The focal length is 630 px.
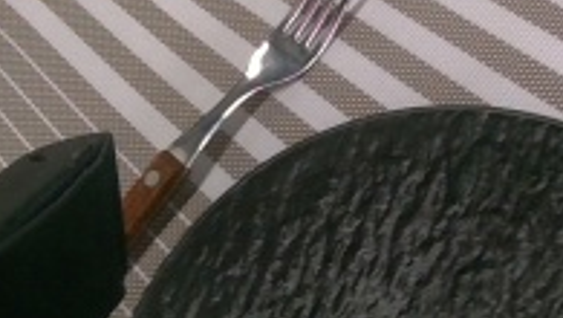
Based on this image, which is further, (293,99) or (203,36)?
(203,36)

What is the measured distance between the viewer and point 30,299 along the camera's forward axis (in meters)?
0.074

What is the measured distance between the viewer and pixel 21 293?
0.238 ft

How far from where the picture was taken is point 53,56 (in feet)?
0.964

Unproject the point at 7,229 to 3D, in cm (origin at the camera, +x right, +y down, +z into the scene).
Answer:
(-2.9, 0.7, 7.1)

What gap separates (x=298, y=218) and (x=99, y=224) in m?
0.121

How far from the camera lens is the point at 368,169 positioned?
0.659ft

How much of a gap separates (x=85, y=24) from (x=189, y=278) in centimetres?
14.5

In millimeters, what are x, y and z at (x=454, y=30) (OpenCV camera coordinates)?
(65, -48, 225)

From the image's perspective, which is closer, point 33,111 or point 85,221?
point 85,221

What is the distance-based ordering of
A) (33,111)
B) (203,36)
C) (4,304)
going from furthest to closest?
1. (33,111)
2. (203,36)
3. (4,304)

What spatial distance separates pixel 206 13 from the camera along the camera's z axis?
0.271 metres

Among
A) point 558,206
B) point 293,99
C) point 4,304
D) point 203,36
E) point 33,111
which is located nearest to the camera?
point 4,304

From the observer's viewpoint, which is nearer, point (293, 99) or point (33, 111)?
point (293, 99)

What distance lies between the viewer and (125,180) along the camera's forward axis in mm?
257

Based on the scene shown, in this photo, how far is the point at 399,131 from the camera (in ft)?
0.651

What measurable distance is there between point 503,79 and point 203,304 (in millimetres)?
126

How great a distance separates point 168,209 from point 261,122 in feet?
0.157

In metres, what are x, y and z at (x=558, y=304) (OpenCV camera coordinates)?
(0.080, 0.042, 0.174)

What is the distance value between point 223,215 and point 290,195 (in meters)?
0.023

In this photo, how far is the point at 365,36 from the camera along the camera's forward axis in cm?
23.8

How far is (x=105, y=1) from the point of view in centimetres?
29.4
